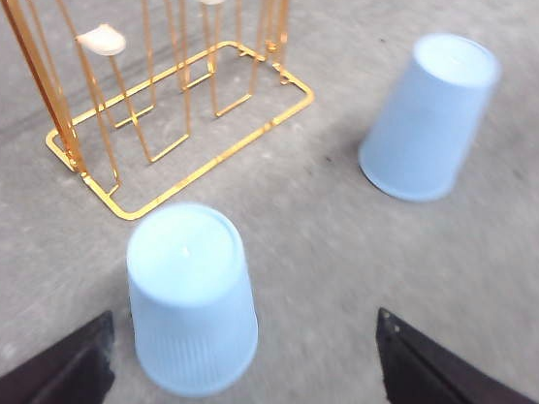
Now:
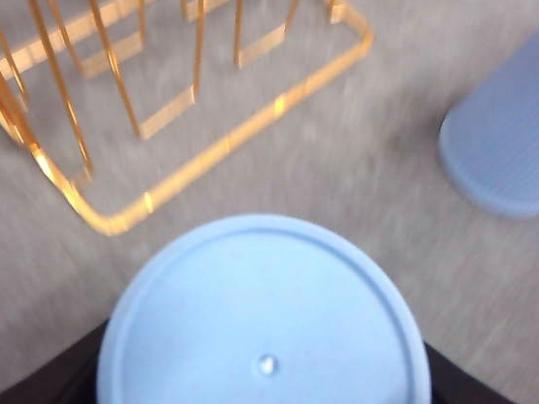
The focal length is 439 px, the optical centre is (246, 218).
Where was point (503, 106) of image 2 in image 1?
[385, 124]
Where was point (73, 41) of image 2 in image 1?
[109, 110]
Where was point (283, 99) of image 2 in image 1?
[249, 136]
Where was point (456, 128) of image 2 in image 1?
[366, 146]
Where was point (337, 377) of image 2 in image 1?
moved
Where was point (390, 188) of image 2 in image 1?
[323, 187]
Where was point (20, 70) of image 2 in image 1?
[76, 128]
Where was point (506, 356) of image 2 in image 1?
[403, 287]
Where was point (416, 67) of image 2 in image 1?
[344, 112]
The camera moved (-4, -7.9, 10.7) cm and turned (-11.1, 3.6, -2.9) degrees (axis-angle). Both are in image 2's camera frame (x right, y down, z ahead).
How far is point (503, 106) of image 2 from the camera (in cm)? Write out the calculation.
Match in image 1: (385, 124)
Lens distortion: small
With the camera's turn undone = (385, 124) rotated by (11.1, -3.6, 2.9) degrees = (370, 40)
Shift in x = 370 - 503 = -133 px
Pixels from centre = 370 - 246 = 124 px
Depth = (focal length * move right - pixels from centre * move ahead) / shift = (439 * (-4) - 124 * 10.7) / (-133) = (-1756 - 1326.8) / (-133) = -3082.8 / (-133) = 23.2 cm
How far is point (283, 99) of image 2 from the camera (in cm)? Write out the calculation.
Match in image 1: (249, 136)
Lens distortion: small
With the camera's turn undone = (249, 136) rotated by (11.1, -3.6, 2.9) degrees = (227, 43)
Shift in x = 227 - 283 = -56 px
Pixels from centre = 227 - 246 = -19 px
Depth = (focal length * move right - pixels from centre * move ahead) / shift = (439 * (-4) - (-19) * 10.7) / (-56) = (-1756 - (-203.3)) / (-56) = -1552.7 / (-56) = 27.7 cm
